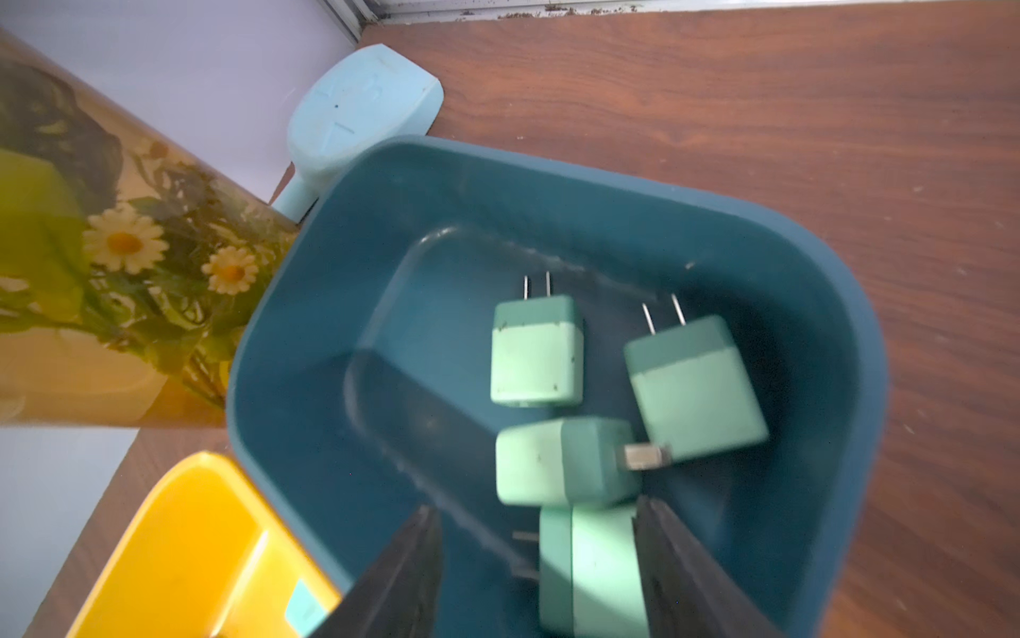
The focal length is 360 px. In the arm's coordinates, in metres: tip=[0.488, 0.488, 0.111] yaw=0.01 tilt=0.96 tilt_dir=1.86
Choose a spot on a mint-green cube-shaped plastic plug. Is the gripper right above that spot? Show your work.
Mint-green cube-shaped plastic plug: pixel (564, 461)
Going straight down, the gripper lands at: (577, 519)
Error right in the image ≈ 0.001 m
Error up in the image ≈ 0.018 m
Image right, in the arm's axes = (cos(yaw), sin(yaw)) = (cos(0.01), sin(0.01)) = (1.000, 0.010)
Image up, in the arm's axes = (-sin(yaw), cos(yaw)) = (-0.010, 1.000)
Move = error right × image right + error up × image up = 0.001 × (1.000, 0.010) + 0.018 × (-0.010, 1.000) = (0.001, 0.018) m
Goal = tip + move = (0.488, 0.488) + (0.001, 0.018) = (0.489, 0.506) m
Length of the move = √(0.001² + 0.018²) = 0.018 m
Lined up (within 0.02 m)? 0.018 < 0.02, so yes
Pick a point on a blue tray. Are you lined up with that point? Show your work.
Blue tray: pixel (366, 421)
Going straight down, the gripper lands at: (577, 519)
Error right in the image ≈ -0.141 m
Error up in the image ≈ 0.048 m
Image right, in the arm's axes = (cos(yaw), sin(yaw)) = (cos(0.01), sin(0.01)) = (1.000, 0.010)
Image up, in the arm's axes = (-sin(yaw), cos(yaw)) = (-0.010, 1.000)
Move = error right × image right + error up × image up = -0.141 × (1.000, 0.010) + 0.048 × (-0.010, 1.000) = (-0.141, 0.047) m
Goal = tip + move = (0.488, 0.488) + (-0.141, 0.047) = (0.347, 0.535) m
Length of the move = √((-0.141)² + 0.047²) = 0.149 m
Lined up (within 0.02 m)? 0.149 ≥ 0.02, so no
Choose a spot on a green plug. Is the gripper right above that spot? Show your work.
Green plug: pixel (536, 326)
Going straight down, the gripper lands at: (577, 519)
Error right in the image ≈ -0.015 m
Error up in the image ≈ 0.079 m
Image right, in the arm's axes = (cos(yaw), sin(yaw)) = (cos(0.01), sin(0.01)) = (1.000, 0.010)
Image up, in the arm's axes = (-sin(yaw), cos(yaw)) = (-0.010, 1.000)
Move = error right × image right + error up × image up = -0.015 × (1.000, 0.010) + 0.079 × (-0.010, 1.000) = (-0.016, 0.079) m
Goal = tip + move = (0.488, 0.488) + (-0.016, 0.079) = (0.472, 0.567) m
Length of the move = √((-0.016)² + 0.079²) = 0.081 m
Lined up (within 0.02 m)? 0.081 ≥ 0.02, so no
